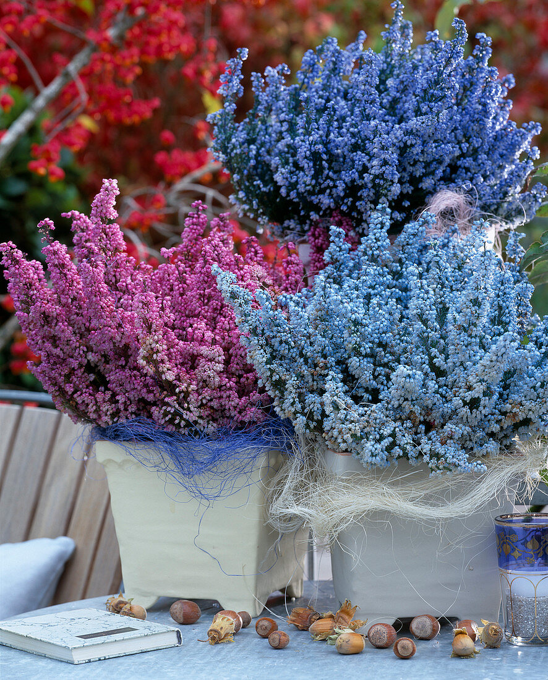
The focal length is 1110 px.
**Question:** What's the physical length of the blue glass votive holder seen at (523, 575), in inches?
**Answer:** 3.5 inches

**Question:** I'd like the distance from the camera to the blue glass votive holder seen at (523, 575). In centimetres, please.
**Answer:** 75.7 centimetres

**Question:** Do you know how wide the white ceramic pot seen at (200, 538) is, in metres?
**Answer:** 0.157 metres

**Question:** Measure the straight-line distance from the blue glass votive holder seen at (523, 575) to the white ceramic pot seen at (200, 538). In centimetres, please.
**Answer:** 24.3 centimetres

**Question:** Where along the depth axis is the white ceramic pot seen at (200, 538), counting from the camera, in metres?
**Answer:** 0.842 metres

